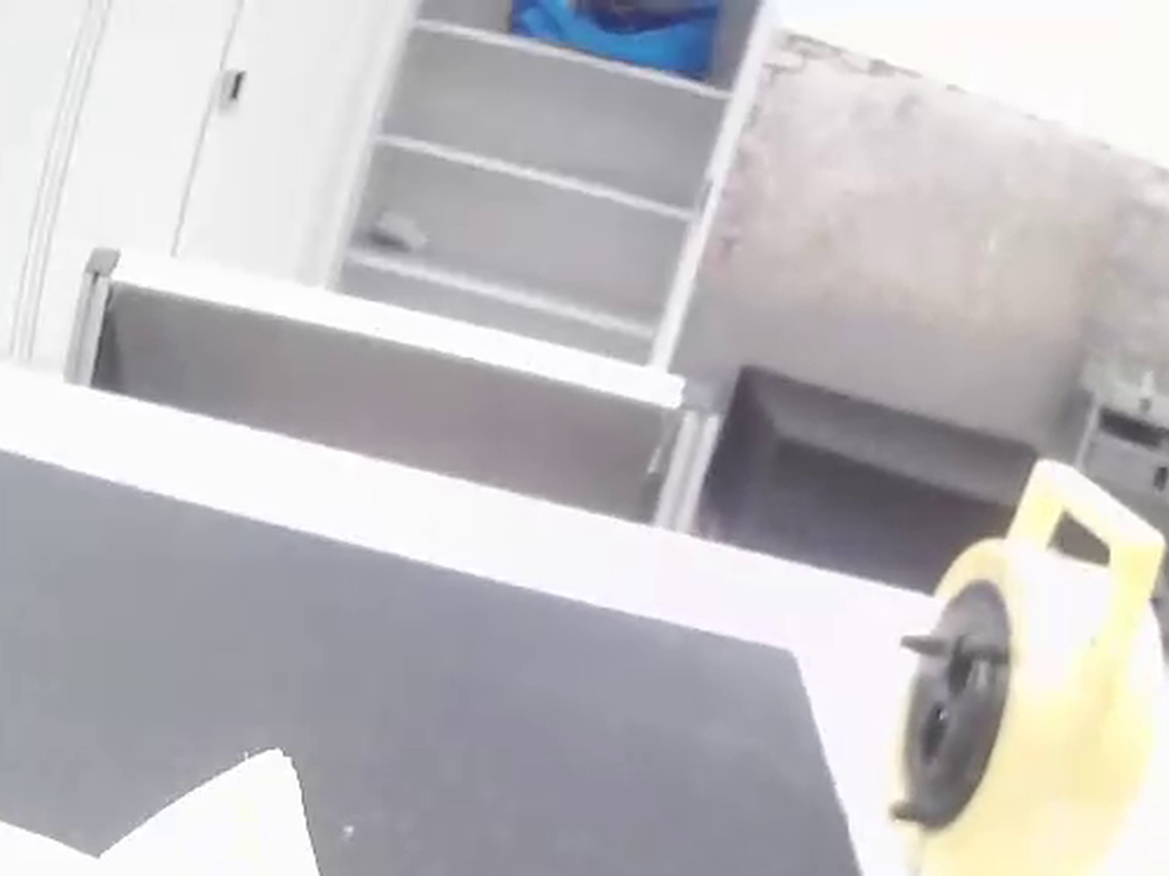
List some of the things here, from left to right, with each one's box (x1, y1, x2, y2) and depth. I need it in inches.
white cabinet: [337, 0, 772, 364], 141.1 in
gray metal shelf: [339, 250, 655, 362], 139.4 in
gray metal shelf: [355, 145, 685, 325], 142.0 in
gray metal shelf: [386, 23, 725, 208], 137.8 in

